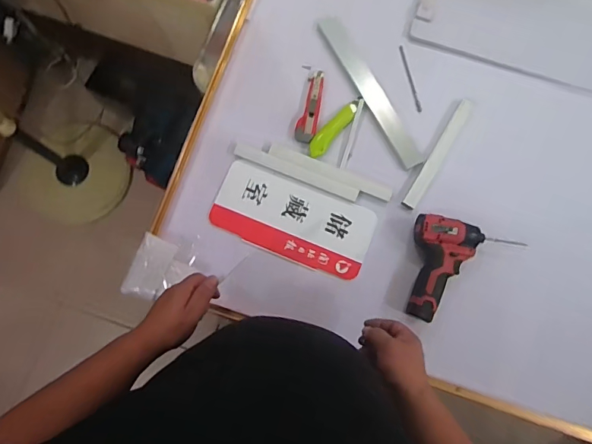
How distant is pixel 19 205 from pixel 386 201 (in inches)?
58.96

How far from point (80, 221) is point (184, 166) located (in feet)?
3.428

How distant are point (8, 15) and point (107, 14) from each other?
1.075ft

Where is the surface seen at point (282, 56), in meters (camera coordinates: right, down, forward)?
(-0.028, -0.339, 0.884)

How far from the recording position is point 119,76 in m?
1.586

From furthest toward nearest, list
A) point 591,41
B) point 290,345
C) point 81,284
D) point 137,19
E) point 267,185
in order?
point 81,284 → point 137,19 → point 591,41 → point 267,185 → point 290,345

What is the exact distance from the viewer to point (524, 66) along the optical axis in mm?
1145

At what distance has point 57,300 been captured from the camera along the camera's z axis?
158.4cm

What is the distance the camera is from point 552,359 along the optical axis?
83.8cm

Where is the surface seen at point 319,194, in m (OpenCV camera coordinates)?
(0.046, -0.053, 0.830)

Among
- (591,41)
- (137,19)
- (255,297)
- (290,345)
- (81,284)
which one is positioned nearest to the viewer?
(290,345)

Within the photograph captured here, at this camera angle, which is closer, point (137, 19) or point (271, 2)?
point (271, 2)

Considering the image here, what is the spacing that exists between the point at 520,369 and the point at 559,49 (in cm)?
80.3

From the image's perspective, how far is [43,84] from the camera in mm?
1718

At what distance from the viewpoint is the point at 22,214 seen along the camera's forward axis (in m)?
1.661

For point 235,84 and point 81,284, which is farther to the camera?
point 81,284

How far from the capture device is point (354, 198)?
0.825 meters

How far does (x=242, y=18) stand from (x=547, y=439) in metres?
1.610

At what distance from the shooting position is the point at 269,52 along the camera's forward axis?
34.80 inches

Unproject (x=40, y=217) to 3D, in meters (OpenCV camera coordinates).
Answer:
(-0.983, -0.019, 1.660)

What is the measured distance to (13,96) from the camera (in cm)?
169.5

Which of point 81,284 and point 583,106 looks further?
point 81,284

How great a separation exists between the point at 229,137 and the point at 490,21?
81.4cm
